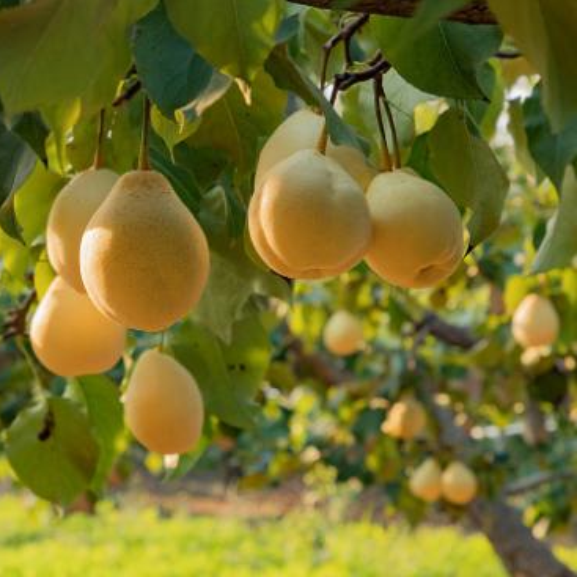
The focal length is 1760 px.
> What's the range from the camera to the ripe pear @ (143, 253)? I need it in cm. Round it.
It's roughly 99 centimetres from the lens.
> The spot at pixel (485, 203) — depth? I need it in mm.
Somewhere near 1124 millimetres.
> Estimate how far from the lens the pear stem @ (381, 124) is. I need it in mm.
Maybe 1065 millimetres.
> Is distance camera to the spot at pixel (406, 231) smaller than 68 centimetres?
No
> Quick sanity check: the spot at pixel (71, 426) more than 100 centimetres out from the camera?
Yes
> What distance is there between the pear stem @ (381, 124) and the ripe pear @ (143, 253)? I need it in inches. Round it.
Estimated: 7 inches.
